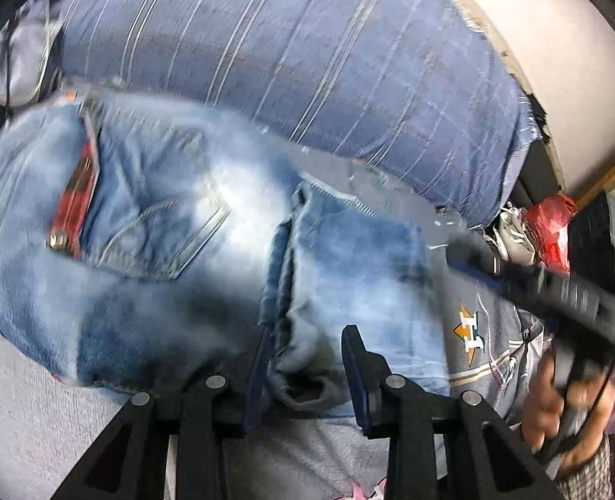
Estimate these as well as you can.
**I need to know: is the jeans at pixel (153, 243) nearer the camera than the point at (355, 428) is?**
yep

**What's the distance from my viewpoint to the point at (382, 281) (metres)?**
about 0.208 m

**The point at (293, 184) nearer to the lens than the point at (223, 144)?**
nope

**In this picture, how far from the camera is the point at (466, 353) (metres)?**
about 0.295 m

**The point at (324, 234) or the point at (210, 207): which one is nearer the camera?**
the point at (210, 207)

